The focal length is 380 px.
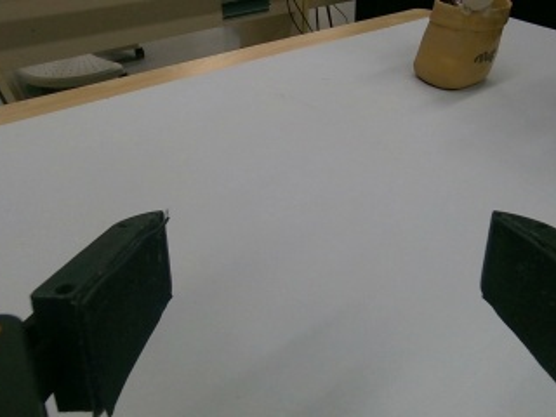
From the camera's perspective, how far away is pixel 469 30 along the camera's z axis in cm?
35.3

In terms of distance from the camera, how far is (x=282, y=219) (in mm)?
253

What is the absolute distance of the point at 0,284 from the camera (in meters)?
0.218

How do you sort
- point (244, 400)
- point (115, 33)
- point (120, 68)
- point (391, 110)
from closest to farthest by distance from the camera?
point (244, 400) → point (391, 110) → point (115, 33) → point (120, 68)

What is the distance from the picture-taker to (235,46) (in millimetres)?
2170

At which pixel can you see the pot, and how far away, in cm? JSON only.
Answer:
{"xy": [459, 47], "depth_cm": 36.5}

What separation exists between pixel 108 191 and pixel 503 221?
26.0cm

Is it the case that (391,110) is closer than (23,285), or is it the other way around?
(23,285)

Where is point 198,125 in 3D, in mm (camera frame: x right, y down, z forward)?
(-72, -76, 347)

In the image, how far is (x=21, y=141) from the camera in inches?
13.02

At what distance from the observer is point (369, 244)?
0.235m

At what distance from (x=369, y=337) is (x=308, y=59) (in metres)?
0.367

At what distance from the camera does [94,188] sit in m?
0.282

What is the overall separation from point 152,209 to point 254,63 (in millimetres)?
265

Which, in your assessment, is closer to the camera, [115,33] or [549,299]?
[549,299]

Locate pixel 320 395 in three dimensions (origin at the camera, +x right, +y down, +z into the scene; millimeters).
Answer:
(19, 84, 168)

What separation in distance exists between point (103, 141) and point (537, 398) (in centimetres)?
34.5

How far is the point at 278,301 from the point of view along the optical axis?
8.10 inches
